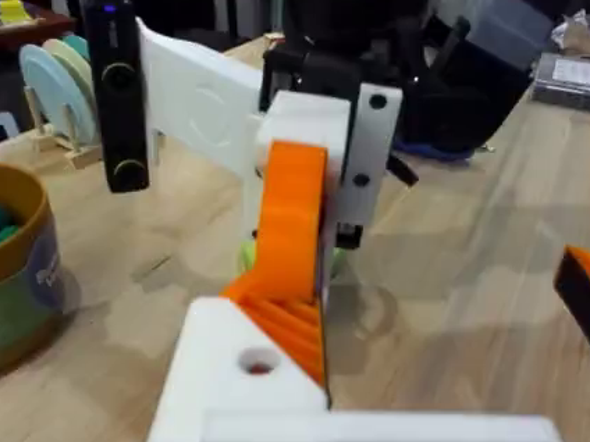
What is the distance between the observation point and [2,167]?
39.0 centimetres

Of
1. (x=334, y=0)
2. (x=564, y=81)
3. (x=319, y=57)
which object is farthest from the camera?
(x=564, y=81)

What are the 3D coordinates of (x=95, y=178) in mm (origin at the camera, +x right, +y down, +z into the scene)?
(-214, -45, 562)

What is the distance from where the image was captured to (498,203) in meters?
0.53

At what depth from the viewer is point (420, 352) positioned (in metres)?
0.36

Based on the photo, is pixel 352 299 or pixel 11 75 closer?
pixel 352 299

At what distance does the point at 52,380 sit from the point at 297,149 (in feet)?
0.88

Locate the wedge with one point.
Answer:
(290,224)

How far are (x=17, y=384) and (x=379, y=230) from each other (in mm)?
318

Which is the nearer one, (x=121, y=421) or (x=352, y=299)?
(x=121, y=421)

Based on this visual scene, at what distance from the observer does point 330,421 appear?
0.275 feet

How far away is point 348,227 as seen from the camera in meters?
0.27

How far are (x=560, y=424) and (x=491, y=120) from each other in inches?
7.95

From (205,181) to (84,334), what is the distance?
230 mm

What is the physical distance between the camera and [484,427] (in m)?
0.08

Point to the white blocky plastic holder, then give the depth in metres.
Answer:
(233,384), 0.099 metres

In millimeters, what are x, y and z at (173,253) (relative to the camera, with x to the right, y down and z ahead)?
(-107, 29, 455)

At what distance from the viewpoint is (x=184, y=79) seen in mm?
282

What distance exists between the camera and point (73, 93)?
0.55 metres
